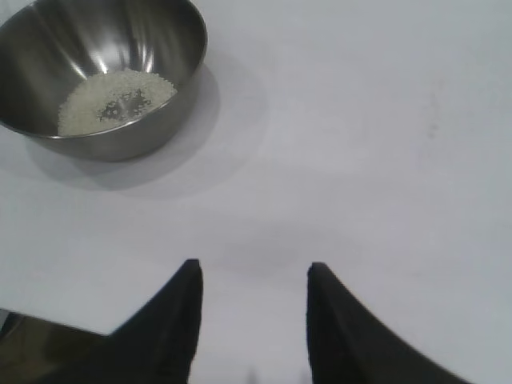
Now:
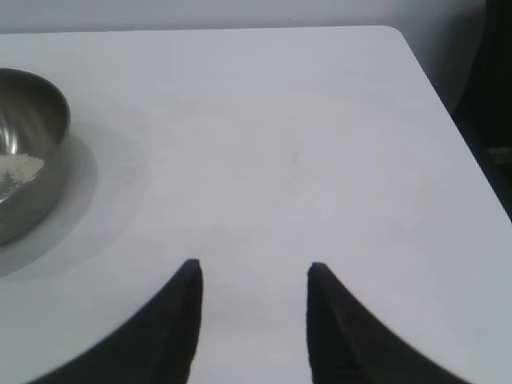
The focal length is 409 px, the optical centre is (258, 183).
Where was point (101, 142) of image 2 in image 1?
[228, 75]
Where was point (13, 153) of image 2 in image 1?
[147, 71]
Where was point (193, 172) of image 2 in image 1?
[314, 126]
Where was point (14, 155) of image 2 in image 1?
[147, 73]
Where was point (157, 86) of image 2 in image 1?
[294, 22]
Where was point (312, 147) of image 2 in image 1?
[455, 125]
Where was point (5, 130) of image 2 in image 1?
[143, 47]
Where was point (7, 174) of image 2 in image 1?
[139, 90]
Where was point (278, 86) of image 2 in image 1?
[430, 44]
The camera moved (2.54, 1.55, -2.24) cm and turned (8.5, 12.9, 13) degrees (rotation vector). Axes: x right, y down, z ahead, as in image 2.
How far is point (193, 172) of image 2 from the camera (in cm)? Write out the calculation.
Match in image 1: (314, 126)
Lens distortion: small
Without the rotation = (314, 126) rotated by (-8.5, -12.9, -13) degrees = (215, 186)
Disparity in x = 215 - 193 = 22 px
Pixels from centre = 215 - 258 = -43 px
Depth = (focal length * move right - pixels from centre * move ahead) / disparity = (409 * 2.54 - (-43) * (-2.24)) / 22 = (1038.86 - 96.32) / 22 = 942.54 / 22 = 42.8 cm
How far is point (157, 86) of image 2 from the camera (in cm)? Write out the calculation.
Match in image 1: (294, 22)
Lens distortion: small
Without the rotation = (294, 22) rotated by (-8.5, -12.9, -13) degrees = (173, 93)
Disparity in x = 173 - 157 = 16 px
Pixels from centre = 173 - 258 = -85 px
Depth = (focal length * move right - pixels from centre * move ahead) / disparity = (409 * 2.54 - (-85) * (-2.24)) / 16 = (1038.86 - 190.4) / 16 = 848.46 / 16 = 53.0 cm
